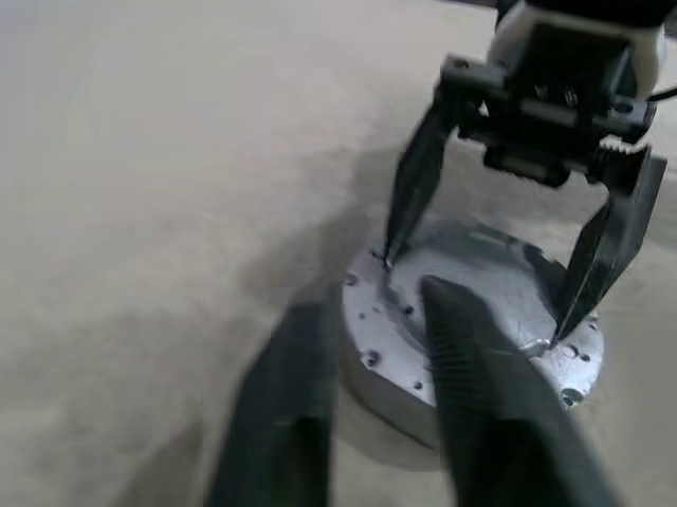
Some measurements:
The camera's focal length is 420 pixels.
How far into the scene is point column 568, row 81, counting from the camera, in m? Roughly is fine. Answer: 0.14
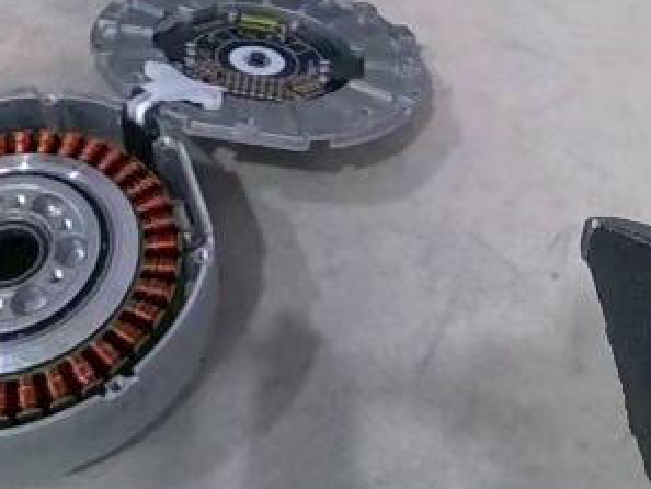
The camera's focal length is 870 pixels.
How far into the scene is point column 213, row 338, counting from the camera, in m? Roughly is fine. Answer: 0.20
